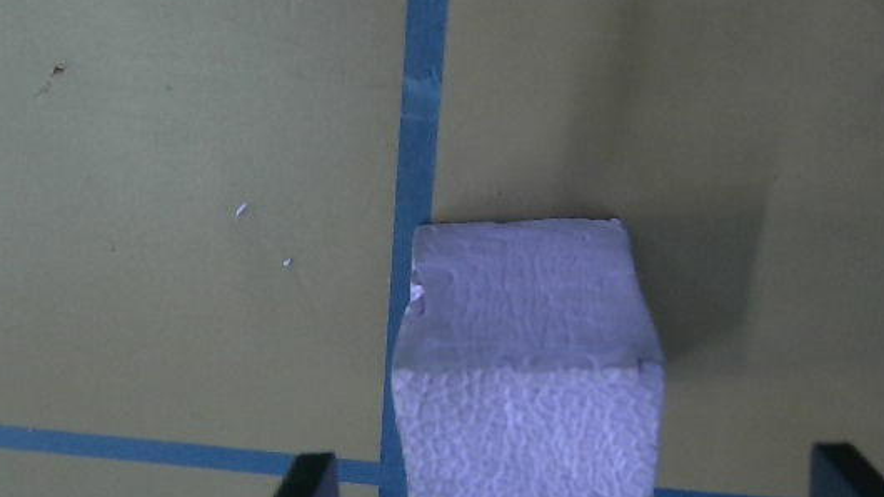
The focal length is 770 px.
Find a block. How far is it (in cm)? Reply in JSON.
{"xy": [527, 361], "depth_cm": 15.9}
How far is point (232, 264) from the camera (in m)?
0.222
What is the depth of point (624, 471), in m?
0.167
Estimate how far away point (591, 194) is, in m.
0.211
